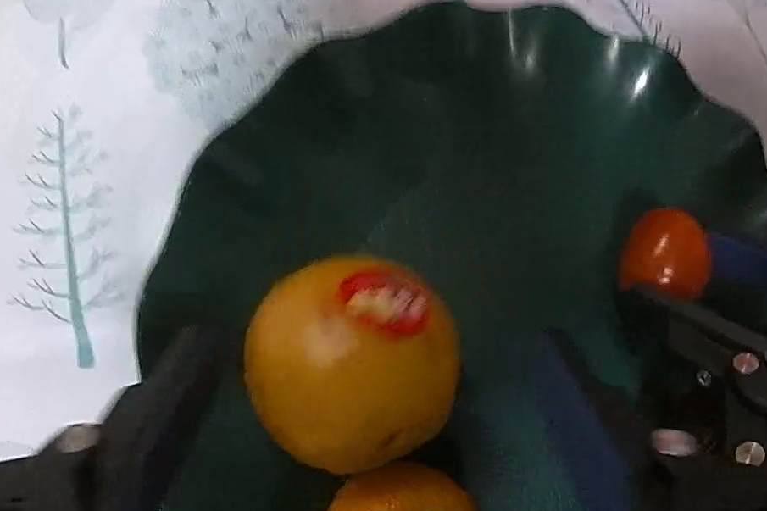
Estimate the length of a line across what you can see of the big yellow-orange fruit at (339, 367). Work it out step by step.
True span ≈ 4.9 cm
Edge pixels: (253, 408), (451, 316)
Apparent span = sqrt((451 - 253)^2 + (408 - 316)^2) = 218 px
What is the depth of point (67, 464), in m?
0.062
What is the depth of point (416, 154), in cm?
17.0
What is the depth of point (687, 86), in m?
0.174
